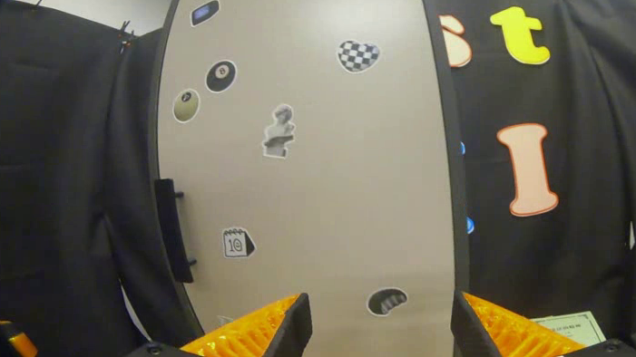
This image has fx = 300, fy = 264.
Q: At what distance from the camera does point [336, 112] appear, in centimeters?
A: 30.3
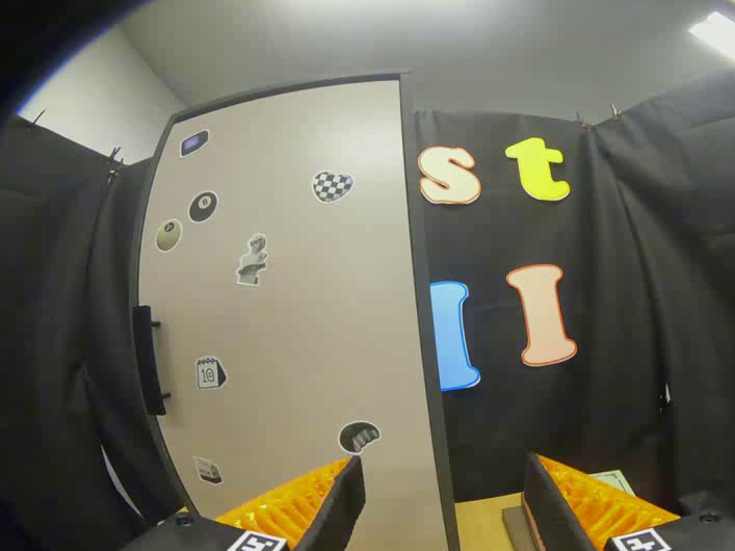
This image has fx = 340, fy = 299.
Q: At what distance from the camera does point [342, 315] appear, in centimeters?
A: 34.6
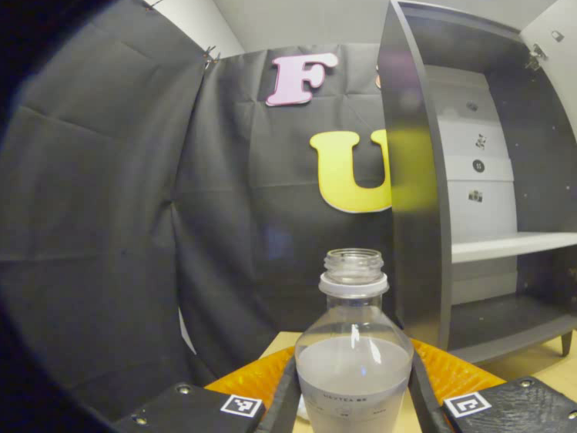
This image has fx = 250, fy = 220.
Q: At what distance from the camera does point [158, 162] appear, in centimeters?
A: 77.7
